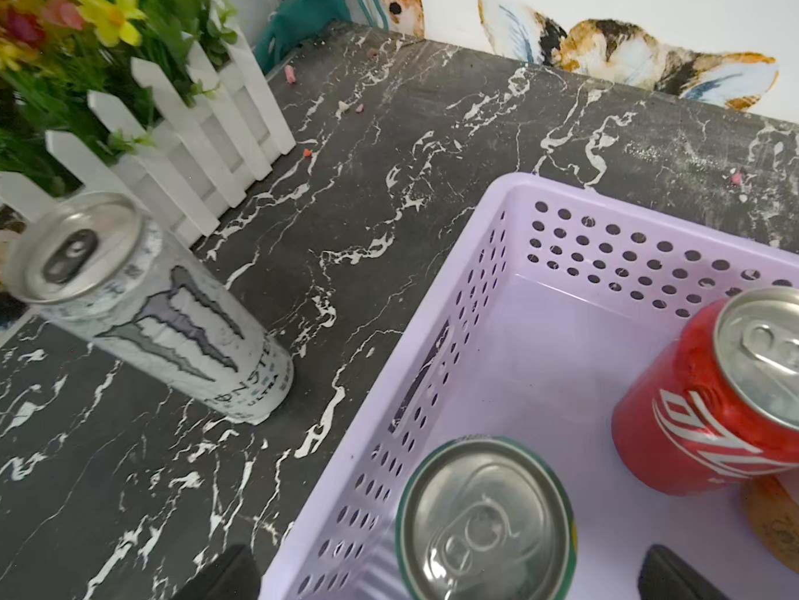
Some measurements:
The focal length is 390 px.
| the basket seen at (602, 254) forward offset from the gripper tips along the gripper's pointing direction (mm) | 189 |
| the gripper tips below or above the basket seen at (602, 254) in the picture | below |
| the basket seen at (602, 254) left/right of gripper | right |
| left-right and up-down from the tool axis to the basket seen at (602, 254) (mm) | 98 to the right, 22 up |
